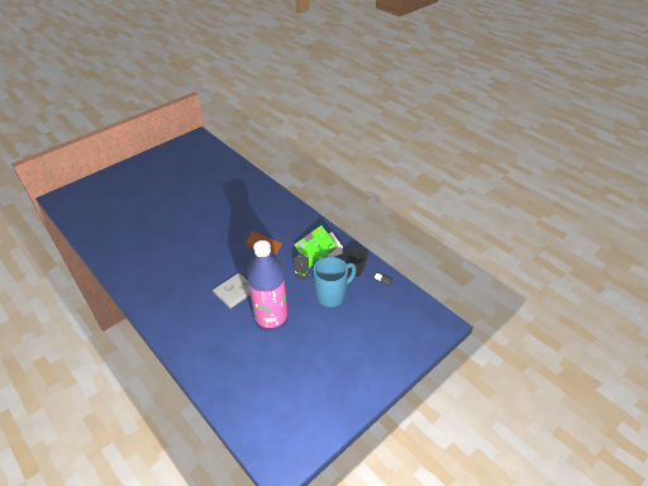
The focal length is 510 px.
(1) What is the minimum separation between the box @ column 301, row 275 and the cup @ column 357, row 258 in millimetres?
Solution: 81 mm
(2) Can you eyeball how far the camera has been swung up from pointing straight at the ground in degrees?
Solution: 45 deg
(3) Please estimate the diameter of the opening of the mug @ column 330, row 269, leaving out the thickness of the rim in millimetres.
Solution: 66 mm
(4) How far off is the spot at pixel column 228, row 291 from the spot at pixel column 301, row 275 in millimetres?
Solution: 166 mm
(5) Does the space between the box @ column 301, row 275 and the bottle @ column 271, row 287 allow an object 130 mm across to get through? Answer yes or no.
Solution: no
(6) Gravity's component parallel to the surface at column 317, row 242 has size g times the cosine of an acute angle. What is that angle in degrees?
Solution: 66 deg
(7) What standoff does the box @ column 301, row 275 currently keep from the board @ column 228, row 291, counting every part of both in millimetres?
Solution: 93 mm
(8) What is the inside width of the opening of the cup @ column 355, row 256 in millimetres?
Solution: 44 mm
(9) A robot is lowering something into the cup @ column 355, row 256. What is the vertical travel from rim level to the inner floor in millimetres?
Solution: 44 mm
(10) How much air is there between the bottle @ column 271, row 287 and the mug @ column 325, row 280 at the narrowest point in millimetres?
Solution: 69 mm
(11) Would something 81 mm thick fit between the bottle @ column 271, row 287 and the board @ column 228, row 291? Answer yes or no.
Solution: no
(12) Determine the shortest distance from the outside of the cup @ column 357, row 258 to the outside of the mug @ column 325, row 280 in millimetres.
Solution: 12 mm
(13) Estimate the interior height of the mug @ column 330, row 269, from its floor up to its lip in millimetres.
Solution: 84 mm
